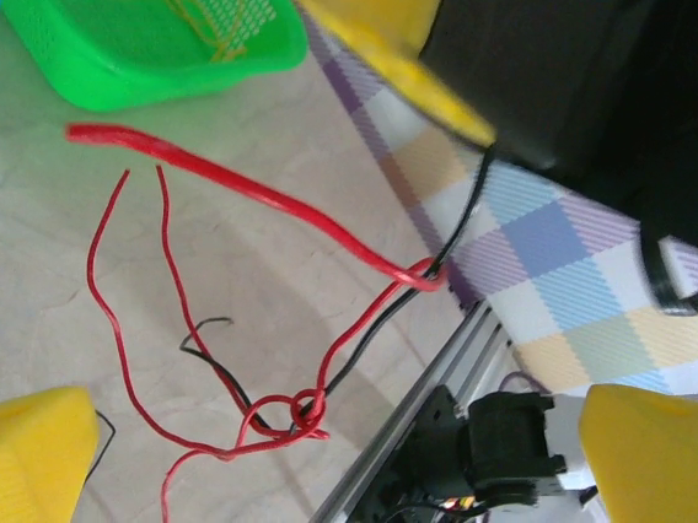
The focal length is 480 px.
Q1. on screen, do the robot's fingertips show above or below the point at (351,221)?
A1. below

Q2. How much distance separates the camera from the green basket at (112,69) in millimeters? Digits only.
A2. 306

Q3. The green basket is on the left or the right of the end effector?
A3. left

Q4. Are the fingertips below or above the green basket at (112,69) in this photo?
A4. below

